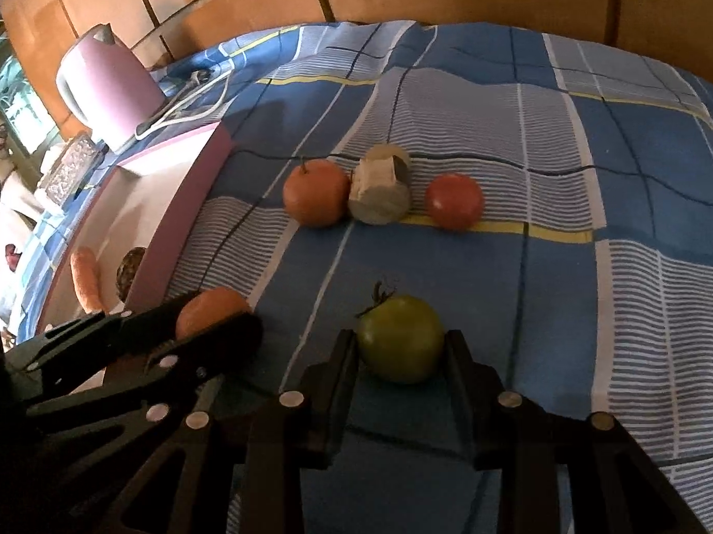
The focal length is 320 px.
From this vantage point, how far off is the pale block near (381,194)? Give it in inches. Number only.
6.1
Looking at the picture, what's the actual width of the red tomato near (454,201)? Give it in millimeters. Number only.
30
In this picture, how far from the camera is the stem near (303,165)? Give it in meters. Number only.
0.163
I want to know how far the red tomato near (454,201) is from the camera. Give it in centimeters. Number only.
14.9
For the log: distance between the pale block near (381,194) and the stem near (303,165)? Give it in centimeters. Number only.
4.8
